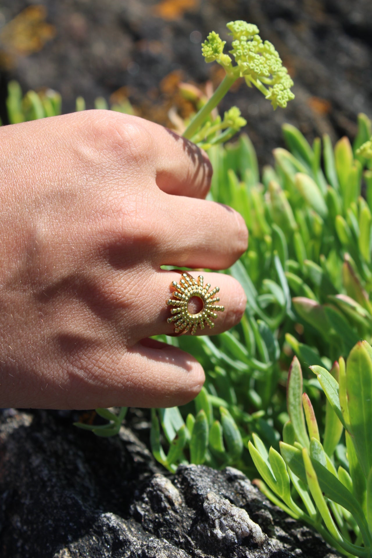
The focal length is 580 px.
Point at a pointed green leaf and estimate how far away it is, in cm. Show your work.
Pixel: (332, 421)
Opposite edges: (330, 456), (335, 362)
Size in pixels = √((335 - 330)² + (456 - 362)²) = 94 px
Physical size ≈ 3.1 cm
Distance from the camera = focal length · physical size / size in pixels = 580 · 3.1 / 94 = 19.1 cm
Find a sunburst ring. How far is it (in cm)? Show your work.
Pixel: (183, 300)
Opposite edges: (191, 334), (199, 275)
Size in pixels = √((199 - 191)² + (334 - 275)²) = 60 px
Physical size ≈ 2.0 cm
Distance from the camera = focal length · physical size / size in pixels = 580 · 2.0 / 60 = 19.3 cm
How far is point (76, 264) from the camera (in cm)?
18.5
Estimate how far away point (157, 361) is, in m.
0.20
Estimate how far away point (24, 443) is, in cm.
23.4
